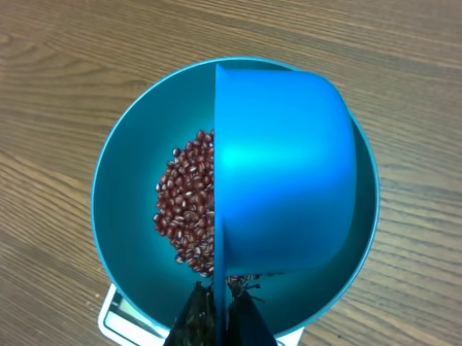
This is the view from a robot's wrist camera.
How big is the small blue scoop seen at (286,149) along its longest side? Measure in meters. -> 0.072 meters.
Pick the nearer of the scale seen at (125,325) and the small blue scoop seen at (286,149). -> The small blue scoop.
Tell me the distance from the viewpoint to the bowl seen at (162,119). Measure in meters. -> 0.236 meters.
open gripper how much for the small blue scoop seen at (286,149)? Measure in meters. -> 0.046 meters.
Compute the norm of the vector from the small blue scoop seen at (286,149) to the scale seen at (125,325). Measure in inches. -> 9.2 inches.
